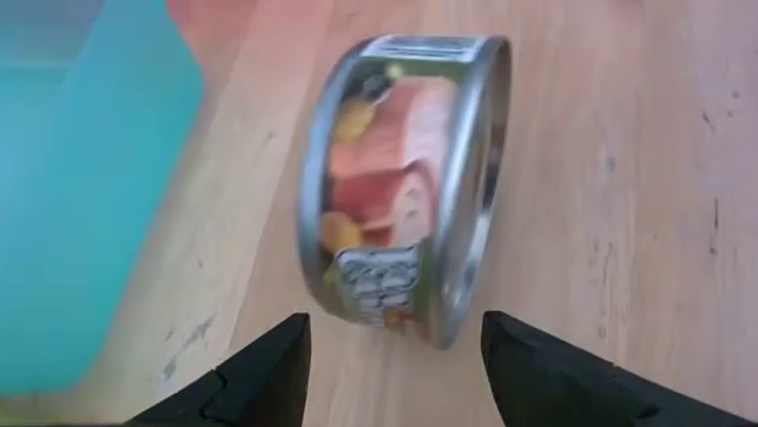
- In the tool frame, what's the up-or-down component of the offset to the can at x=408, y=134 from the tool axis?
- Up 1.8in
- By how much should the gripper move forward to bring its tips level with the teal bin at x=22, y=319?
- About 1.5in
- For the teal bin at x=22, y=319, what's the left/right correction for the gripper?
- Left 5.0in
